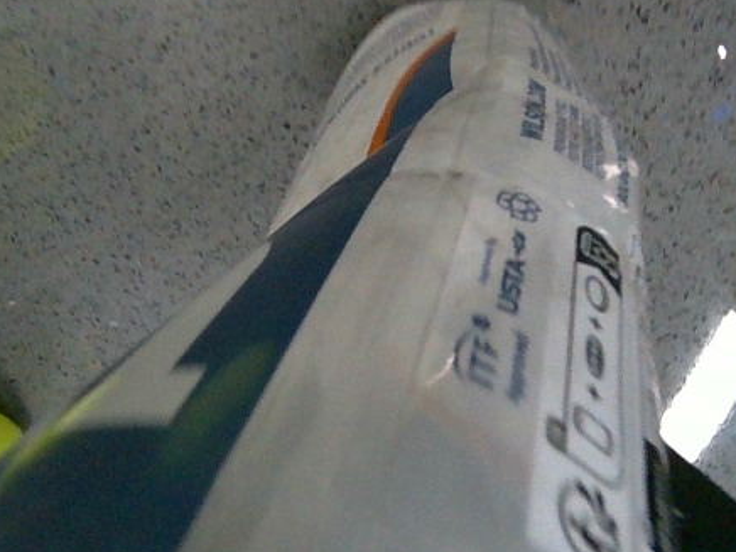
- Would pixel (616,26) be more than 0.09 m from the camera in this shot?
= yes
- What's the camera's distance to pixel (716,507)? Give it in m. Digits only.
= 0.072
- How far does pixel (562,399) lie from the point of view of this shot? Give it in m. Digits only.
= 0.069
- Report the depth value at pixel (348,363). Give it in m. Digits only.
= 0.066
- How far is pixel (173,53) from where the picture was taken? Give it in m. Digits only.
= 0.242
